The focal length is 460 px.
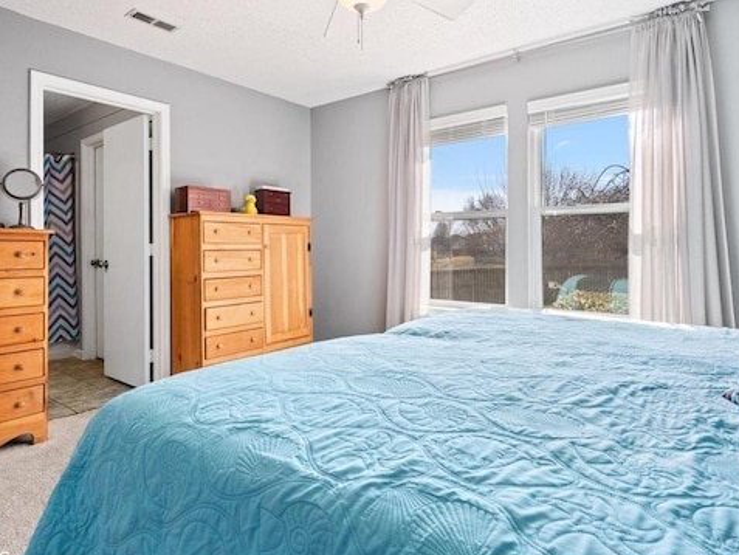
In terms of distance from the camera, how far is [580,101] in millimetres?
3130

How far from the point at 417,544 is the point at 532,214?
10.4 feet

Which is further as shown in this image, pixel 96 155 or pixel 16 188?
pixel 96 155

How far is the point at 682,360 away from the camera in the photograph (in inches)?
52.5

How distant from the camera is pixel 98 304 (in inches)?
185

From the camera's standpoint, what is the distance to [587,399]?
1016 millimetres

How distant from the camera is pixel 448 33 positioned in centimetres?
306

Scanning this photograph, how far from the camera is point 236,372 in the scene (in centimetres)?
123

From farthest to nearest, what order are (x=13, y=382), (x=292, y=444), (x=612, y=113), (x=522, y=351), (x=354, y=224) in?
(x=354, y=224), (x=612, y=113), (x=13, y=382), (x=522, y=351), (x=292, y=444)

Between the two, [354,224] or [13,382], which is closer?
[13,382]

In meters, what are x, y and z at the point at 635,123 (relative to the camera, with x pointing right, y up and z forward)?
(1.71, 0.99, 2.86)

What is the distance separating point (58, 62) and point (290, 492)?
3496 millimetres

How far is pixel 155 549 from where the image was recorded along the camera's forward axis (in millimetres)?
852

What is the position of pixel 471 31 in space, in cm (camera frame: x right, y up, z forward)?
(69, 166, 303)

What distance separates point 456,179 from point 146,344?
112 inches

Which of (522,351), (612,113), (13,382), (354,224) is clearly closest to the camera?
(522,351)

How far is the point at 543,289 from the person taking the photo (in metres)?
3.43

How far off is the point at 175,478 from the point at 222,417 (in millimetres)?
126

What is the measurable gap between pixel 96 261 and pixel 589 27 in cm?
455

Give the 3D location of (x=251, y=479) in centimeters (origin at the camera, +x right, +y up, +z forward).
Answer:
(-19, -32, 76)

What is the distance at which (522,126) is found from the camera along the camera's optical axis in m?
3.40

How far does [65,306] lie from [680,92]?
18.6 feet

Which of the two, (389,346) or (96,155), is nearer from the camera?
(389,346)
